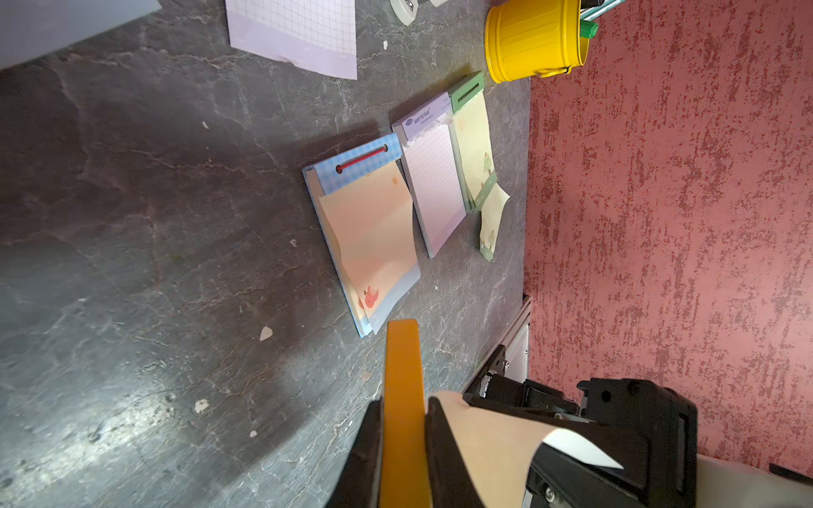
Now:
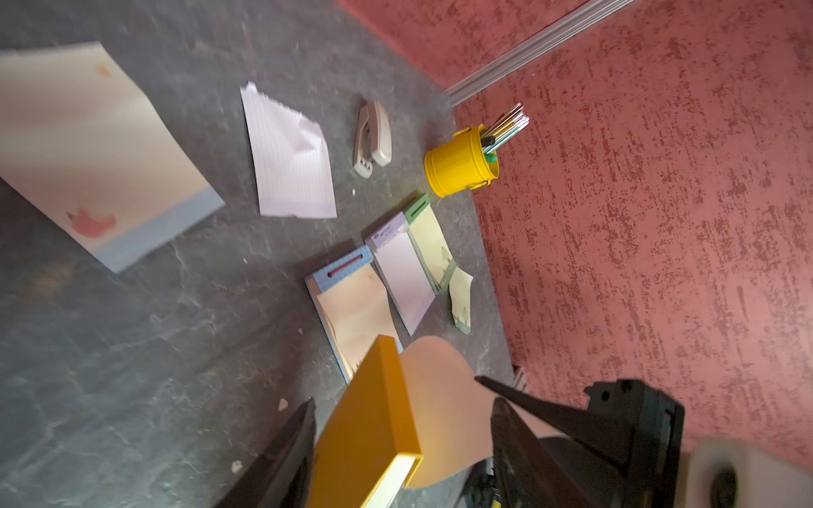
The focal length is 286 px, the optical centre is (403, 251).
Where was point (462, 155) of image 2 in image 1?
[546, 19]
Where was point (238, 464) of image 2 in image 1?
[203, 403]
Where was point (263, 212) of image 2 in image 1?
[236, 44]
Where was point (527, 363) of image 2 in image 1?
[537, 294]
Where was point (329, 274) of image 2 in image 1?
[339, 169]
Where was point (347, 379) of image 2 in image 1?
[351, 307]
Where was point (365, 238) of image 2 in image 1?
[393, 122]
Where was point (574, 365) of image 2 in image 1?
[588, 306]
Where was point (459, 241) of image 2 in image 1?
[503, 149]
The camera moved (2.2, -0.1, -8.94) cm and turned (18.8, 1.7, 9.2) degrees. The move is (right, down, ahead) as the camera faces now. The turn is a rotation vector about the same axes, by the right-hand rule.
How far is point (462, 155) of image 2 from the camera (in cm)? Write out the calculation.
Same point in image 1: (546, 19)
Lens distortion: small, but non-square pixels can throw off triangulation
Depth by eye ≈ 51.7 cm
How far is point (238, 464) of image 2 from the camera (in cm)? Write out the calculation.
Same point in image 1: (203, 403)
Lens distortion: small, but non-square pixels can throw off triangulation
Depth by eye ≈ 21.3 cm
